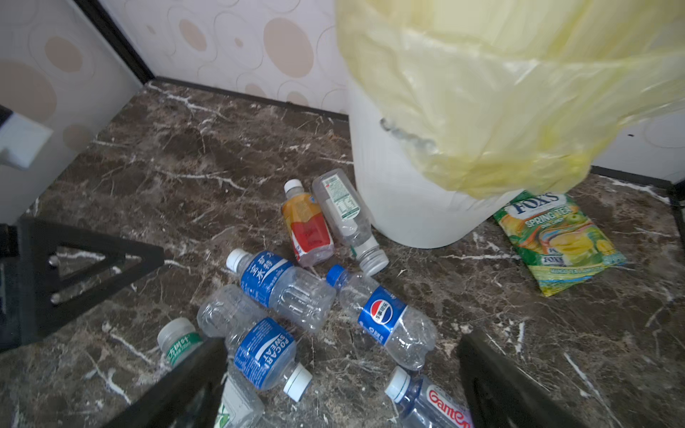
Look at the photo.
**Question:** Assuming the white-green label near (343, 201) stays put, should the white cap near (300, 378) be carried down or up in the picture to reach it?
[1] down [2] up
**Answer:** [2] up

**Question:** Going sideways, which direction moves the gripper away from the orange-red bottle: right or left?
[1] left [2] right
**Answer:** [2] right

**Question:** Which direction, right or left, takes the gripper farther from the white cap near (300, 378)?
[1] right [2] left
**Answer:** [1] right

